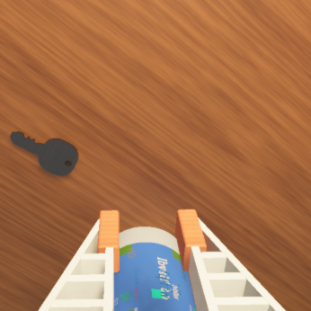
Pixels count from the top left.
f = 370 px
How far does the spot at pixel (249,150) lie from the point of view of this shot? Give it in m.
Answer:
0.214
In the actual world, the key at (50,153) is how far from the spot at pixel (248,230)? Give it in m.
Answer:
0.133
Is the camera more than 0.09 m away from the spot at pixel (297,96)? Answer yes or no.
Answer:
yes
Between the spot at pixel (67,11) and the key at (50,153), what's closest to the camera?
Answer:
spot at pixel (67,11)
